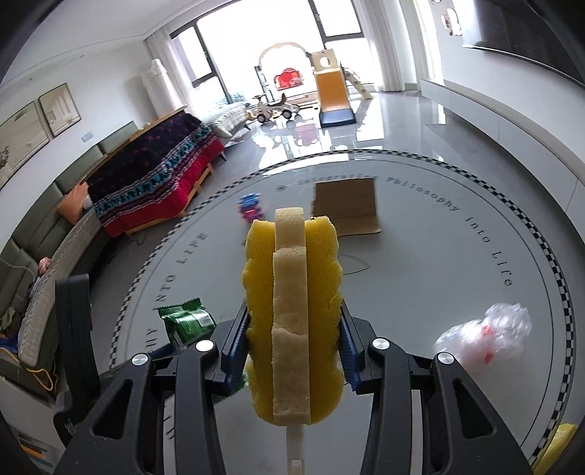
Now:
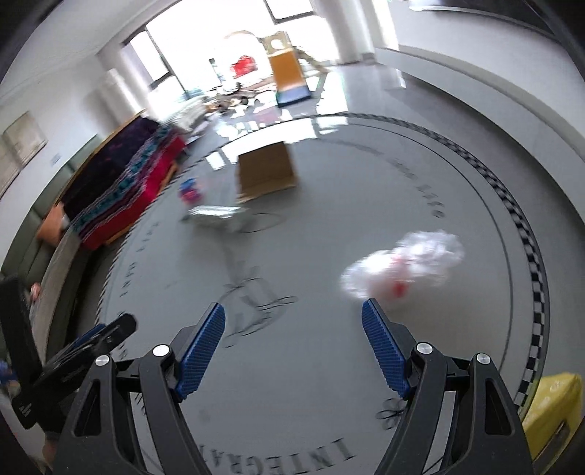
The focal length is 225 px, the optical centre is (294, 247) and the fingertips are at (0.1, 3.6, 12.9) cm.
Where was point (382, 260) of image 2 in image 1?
[475, 330]
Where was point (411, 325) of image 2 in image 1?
[489, 390]
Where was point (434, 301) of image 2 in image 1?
[510, 369]
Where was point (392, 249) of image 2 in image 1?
[482, 319]
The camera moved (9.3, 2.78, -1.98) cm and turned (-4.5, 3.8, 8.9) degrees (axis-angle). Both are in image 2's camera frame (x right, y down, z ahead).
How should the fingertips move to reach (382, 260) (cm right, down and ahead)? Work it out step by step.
Same point in image 1: (475, 330)
Lens distortion: too large to triangulate
Depth ≈ 21.3 cm
Right of the camera ≈ 8.7 cm
Down from the camera ≈ 1.3 cm
From the fingertips = (right, down, depth) - fingertips = (8.7, 1.3, 21.3) - (0.1, 3.6, 12.9) = (8.6, -2.3, 8.4) cm
Between the fingers? no
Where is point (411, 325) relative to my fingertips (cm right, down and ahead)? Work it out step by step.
Same point in image 1: (489, 390)
Lens distortion: too large to triangulate
Depth ≈ 17.5 cm
Right of the camera ≈ 10.5 cm
Down from the camera ≈ 7.1 cm
From the fingertips = (right, down, depth) - fingertips = (10.5, 7.1, 17.5) - (0.1, 3.6, 12.9) = (10.4, 3.5, 4.6) cm
Between the fingers? no
